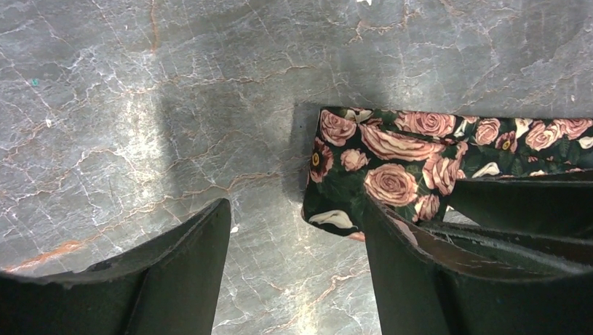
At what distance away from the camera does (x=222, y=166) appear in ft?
0.577

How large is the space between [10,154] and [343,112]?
0.167 meters

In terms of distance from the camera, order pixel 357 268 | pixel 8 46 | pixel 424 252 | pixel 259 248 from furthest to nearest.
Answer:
pixel 357 268 > pixel 259 248 > pixel 8 46 > pixel 424 252

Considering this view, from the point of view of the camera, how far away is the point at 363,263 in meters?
0.220

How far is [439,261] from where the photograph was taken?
0.075 metres

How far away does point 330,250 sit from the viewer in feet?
0.689

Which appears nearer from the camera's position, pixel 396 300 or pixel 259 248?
pixel 396 300

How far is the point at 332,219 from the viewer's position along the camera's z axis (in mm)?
160

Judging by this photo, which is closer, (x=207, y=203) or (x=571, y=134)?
(x=207, y=203)

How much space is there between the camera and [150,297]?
70 millimetres

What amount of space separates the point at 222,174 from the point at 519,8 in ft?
0.721

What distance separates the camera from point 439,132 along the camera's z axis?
203 mm

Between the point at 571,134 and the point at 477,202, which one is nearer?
the point at 477,202

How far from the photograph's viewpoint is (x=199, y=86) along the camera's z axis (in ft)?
0.532

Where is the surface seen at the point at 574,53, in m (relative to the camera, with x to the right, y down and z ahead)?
(0.203, -0.084, 0.226)

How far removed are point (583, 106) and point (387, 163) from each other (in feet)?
0.690

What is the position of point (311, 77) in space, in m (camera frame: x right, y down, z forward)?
(0.009, -0.051, 0.177)

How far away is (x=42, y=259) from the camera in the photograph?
6.39 inches

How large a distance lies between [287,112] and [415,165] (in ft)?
0.247

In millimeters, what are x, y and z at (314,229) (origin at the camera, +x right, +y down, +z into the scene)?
(12, 40, 203)

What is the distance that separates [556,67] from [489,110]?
0.064m

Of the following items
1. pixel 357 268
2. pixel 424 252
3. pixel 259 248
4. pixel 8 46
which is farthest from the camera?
pixel 357 268

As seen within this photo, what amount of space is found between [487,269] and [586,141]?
0.860ft
